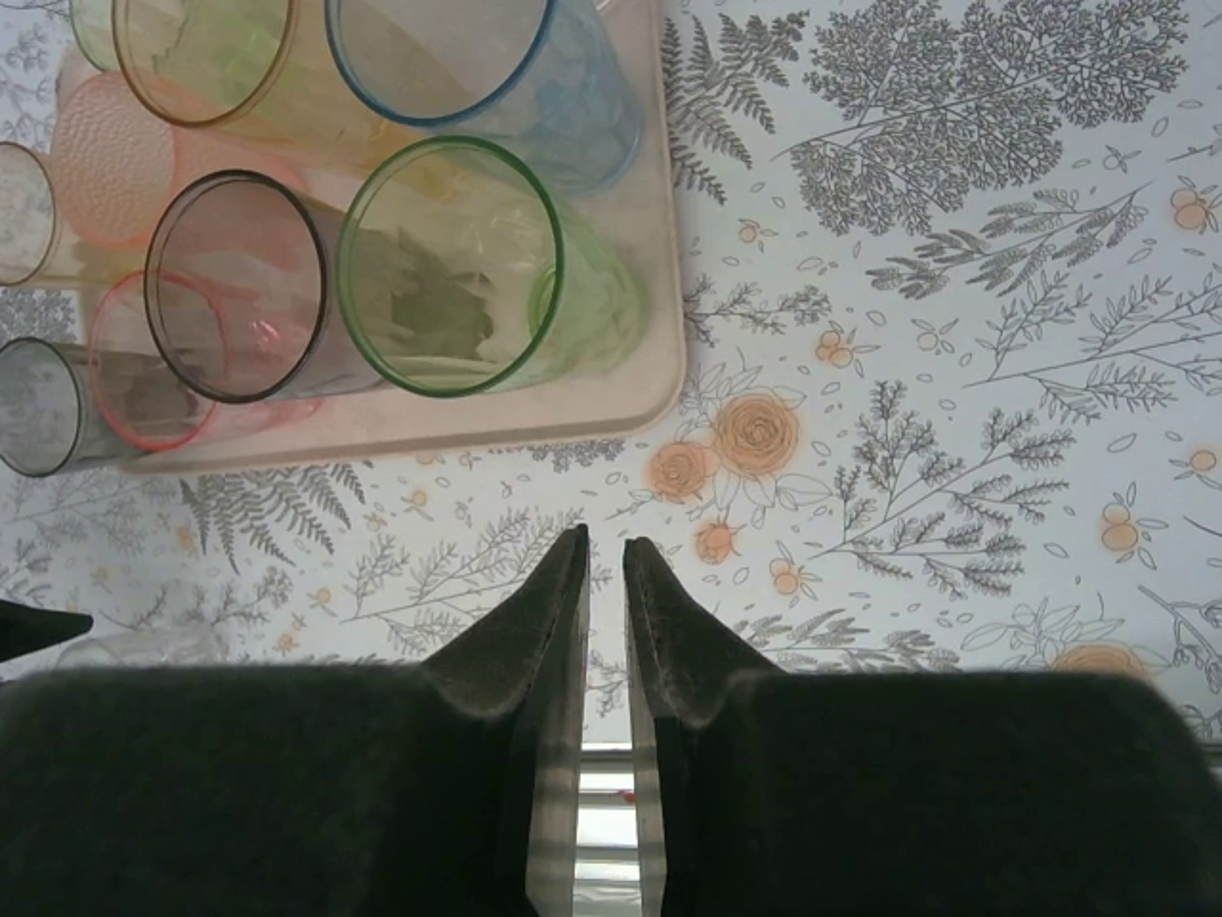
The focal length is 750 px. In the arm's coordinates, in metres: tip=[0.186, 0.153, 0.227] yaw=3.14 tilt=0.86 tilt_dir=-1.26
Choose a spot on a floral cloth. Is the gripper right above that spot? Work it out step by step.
Floral cloth: pixel (936, 453)
Where the gripper would land: (769, 471)
Offset right in the image ≈ 0.073 m
Offset up in the image ≈ 0.009 m
Image right, in the arm's axes = (cos(yaw), sin(yaw)) = (cos(3.14), sin(3.14)) = (-1.000, 0.002)
Image up, in the arm's axes = (-sin(yaw), cos(yaw)) = (-0.002, -1.000)
Move = offset right × image right + offset up × image up = 0.073 × (-1.000, 0.002) + 0.009 × (-0.002, -1.000) = (-0.073, -0.009) m
Goal = tip + move = (0.186, 0.153) + (-0.073, -0.009) = (0.113, 0.144) m
Distance to move = √((-0.073)² + (-0.009)²) = 0.074 m
Lined up (within 0.02 m)? 0.074 ≥ 0.02, so no
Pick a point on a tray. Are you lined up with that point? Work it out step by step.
Tray: pixel (392, 421)
Where the gripper would land: (769, 471)
Offset right in the image ≈ -0.203 m
Offset up in the image ≈ 0.022 m
Image right, in the arm's axes = (cos(yaw), sin(yaw)) = (cos(3.14), sin(3.14)) = (-1.000, 0.002)
Image up, in the arm's axes = (-sin(yaw), cos(yaw)) = (-0.002, -1.000)
Move = offset right × image right + offset up × image up = -0.203 × (-1.000, 0.002) + 0.022 × (-0.002, -1.000) = (0.203, -0.022) m
Goal = tip + move = (0.186, 0.153) + (0.203, -0.022) = (0.389, 0.131) m
Distance to move = √(0.203² + (-0.022)²) = 0.204 m
Lined up (within 0.02 m)? 0.204 ≥ 0.02, so no
